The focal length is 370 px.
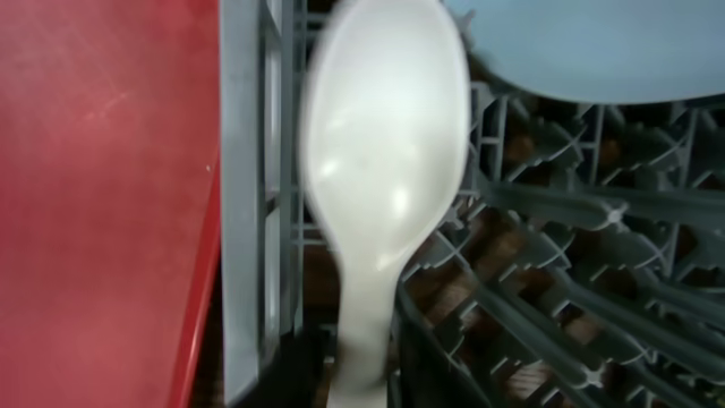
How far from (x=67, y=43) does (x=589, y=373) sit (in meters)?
0.257

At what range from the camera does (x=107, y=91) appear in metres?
0.179

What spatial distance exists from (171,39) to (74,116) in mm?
61

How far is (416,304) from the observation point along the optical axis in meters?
0.209

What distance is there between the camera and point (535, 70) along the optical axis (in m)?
0.108

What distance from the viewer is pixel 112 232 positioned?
187 millimetres

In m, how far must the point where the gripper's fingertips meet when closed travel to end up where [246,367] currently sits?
0.033

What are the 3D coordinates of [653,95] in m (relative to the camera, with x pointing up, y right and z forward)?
(0.024, 0.065, 0.080)

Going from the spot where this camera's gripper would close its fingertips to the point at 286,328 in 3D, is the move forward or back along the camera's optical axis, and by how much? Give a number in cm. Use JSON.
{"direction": "forward", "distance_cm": 4.8}

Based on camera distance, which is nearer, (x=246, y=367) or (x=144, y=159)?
(x=246, y=367)

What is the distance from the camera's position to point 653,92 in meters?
0.080

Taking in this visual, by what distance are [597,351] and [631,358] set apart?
19mm

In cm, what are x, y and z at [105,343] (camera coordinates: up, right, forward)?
(-7.5, -13.5, 19.4)

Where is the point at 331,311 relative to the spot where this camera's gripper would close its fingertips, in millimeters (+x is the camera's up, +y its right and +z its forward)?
(-25, -15, 109)

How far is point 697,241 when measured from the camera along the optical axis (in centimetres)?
21.1

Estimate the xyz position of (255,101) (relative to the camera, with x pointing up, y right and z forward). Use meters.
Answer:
(0.025, -0.026, 0.091)

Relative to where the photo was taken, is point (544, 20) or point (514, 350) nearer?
point (544, 20)

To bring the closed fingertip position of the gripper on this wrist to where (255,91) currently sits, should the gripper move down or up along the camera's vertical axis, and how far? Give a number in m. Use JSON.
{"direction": "up", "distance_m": 0.063}

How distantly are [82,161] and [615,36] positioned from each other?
223mm

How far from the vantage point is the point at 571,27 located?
0.336 ft

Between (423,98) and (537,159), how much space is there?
96mm

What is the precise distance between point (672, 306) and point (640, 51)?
0.592 feet

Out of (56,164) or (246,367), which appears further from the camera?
(56,164)

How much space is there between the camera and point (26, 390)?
19.3cm

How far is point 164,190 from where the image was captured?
0.187 meters
